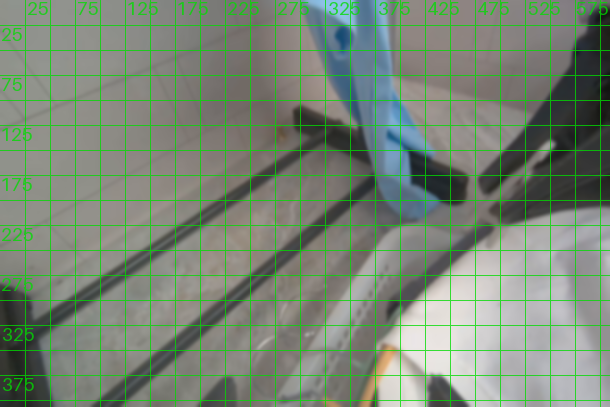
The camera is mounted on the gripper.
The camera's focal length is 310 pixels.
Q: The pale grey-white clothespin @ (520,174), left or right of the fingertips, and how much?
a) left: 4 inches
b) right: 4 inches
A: b
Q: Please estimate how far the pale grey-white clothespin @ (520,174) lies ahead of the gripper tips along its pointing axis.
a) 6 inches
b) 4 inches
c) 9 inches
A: b
